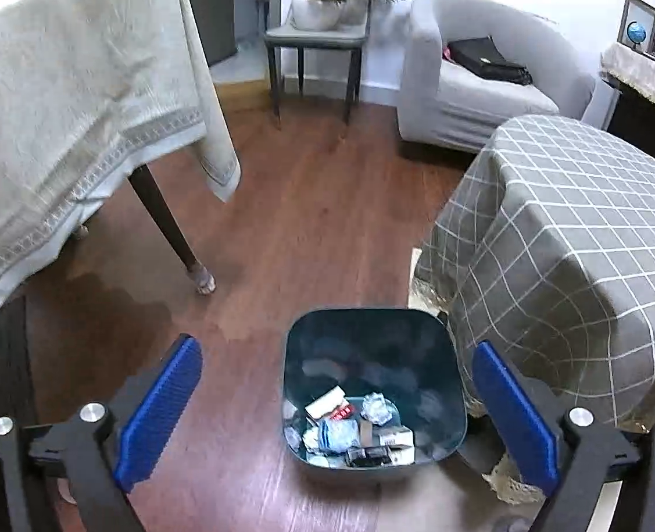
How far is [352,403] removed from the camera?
0.678 m

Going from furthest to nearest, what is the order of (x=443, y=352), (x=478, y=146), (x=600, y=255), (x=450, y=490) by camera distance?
(x=478, y=146)
(x=450, y=490)
(x=443, y=352)
(x=600, y=255)

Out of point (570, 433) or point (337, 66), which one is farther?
point (337, 66)

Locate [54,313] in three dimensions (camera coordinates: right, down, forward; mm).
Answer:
(-755, 148, 773)

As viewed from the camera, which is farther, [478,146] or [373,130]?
[373,130]

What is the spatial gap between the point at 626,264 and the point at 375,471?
34.8 cm

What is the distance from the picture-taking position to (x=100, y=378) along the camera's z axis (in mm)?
673

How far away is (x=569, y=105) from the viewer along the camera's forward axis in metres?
0.978

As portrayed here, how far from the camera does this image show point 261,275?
36.17 inches

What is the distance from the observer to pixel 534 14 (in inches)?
47.15

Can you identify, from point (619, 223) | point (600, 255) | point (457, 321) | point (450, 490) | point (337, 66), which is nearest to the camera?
point (600, 255)

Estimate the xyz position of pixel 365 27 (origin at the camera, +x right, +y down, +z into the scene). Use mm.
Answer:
(167, -1053, 1319)

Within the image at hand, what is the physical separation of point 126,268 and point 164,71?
665 mm

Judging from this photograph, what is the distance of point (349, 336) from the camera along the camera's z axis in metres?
0.553

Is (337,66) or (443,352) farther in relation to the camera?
(337,66)

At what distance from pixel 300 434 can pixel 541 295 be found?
0.502 metres

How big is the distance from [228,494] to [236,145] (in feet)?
4.141

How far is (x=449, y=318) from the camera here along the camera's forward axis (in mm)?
444

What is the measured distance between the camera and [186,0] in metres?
0.393

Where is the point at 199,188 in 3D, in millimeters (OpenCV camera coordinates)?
(-451, -266, 1178)

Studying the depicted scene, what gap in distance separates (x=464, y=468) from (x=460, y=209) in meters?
0.503

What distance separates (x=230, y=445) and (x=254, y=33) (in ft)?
10.832

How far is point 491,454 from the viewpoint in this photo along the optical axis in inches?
19.09
